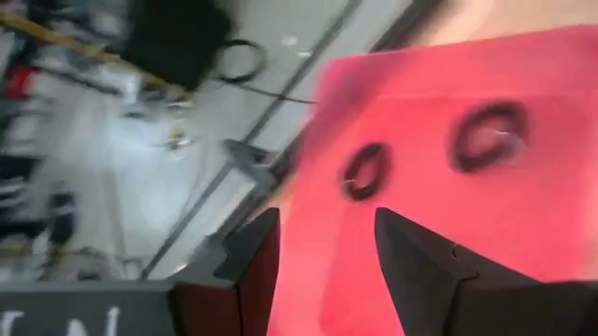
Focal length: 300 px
Along the gripper's forward direction, how far do the fingertips have left to the black spring keychain @ (507, 111)? Answer in a sentence.
=> The approach depth from the fingertips to the black spring keychain @ (507, 111) is about 126 mm.
How far should the fingers shift up or down, in the wrist frame, to be in line with the black spring keychain @ (507, 111)? Answer in a sentence.
=> Relative to where the jaws point in the wrist view, the black spring keychain @ (507, 111) is 21 mm up.
